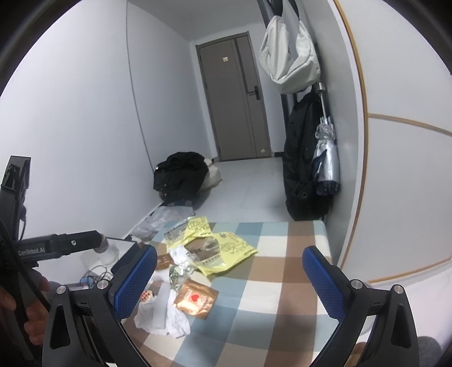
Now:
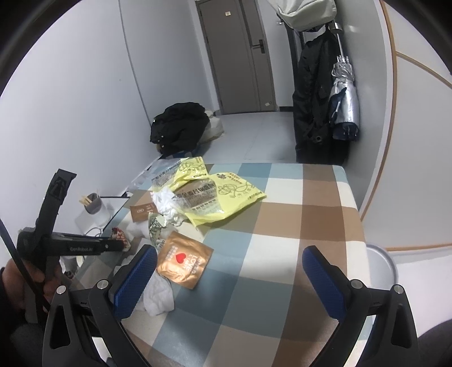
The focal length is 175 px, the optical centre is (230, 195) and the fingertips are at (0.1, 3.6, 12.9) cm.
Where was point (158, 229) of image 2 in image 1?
[176, 277]
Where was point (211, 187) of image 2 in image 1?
[215, 244]
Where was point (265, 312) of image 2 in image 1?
[257, 332]
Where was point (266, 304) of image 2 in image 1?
[257, 327]
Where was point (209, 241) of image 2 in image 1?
[215, 286]
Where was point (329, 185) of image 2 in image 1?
[309, 239]
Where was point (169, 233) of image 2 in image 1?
[185, 280]
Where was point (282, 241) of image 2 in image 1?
[269, 285]
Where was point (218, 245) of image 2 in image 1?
[222, 288]
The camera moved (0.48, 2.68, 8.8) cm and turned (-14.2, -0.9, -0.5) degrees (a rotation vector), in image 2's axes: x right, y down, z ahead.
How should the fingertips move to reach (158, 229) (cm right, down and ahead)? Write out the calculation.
Same point in image 1: (176, 277)
Lens distortion: too large to triangulate
Estimated depth ~ 21.8 cm
Right of the camera ~ -9.7 cm
Down from the camera ~ 4.6 cm
From the fingertips = (right, down, depth) - fingertips = (-9.7, 4.6, 21.8) - (0.1, 3.6, 12.9) = (-9.8, 1.0, 8.9) cm
Is that point where the fingertips would close? no
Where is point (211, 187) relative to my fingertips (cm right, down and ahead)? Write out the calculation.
Same point in image 1: (215, 244)
Lens distortion: too large to triangulate
Estimated depth ~ 28.4 cm
Right of the camera ~ -3.2 cm
Down from the camera ~ -1.4 cm
From the fingertips = (right, down, depth) - fingertips = (-3.2, -1.4, 28.4) - (0.1, 3.6, 12.9) = (-3.3, -5.0, 15.5) cm
Is that point where the fingertips would close? no
